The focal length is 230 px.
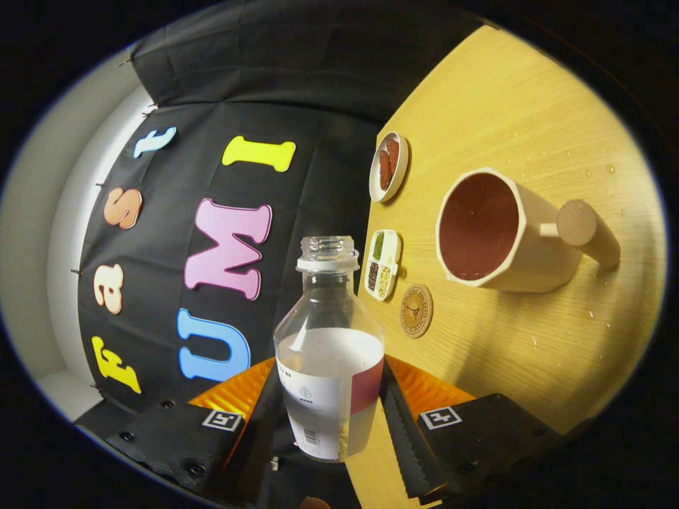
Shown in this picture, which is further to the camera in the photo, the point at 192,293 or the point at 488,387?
the point at 192,293

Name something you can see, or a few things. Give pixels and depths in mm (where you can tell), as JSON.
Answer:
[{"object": "round wooden handle", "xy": [576, 225]}, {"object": "small round brown coaster", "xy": [416, 311], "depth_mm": 355}, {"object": "light wooden tabletop", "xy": [512, 127]}]

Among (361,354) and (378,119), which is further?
(378,119)

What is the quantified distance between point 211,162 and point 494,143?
944 millimetres

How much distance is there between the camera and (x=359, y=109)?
0.867 m

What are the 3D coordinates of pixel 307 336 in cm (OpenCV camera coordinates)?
(-1.5, 4.4, 10.3)

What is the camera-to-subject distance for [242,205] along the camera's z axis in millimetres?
759

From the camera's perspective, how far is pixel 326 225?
792 mm

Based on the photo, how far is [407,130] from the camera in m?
0.571

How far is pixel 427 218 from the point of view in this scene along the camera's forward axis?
406 mm

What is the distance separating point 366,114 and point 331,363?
113.5 centimetres

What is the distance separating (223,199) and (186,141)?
1.537ft

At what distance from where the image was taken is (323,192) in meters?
0.814

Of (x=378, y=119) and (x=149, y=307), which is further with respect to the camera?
(x=378, y=119)

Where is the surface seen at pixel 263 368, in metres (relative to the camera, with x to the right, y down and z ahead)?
(-0.045, 0.078, 0.117)

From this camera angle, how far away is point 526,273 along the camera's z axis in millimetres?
102

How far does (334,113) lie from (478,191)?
1.050 metres

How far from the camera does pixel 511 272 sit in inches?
3.95
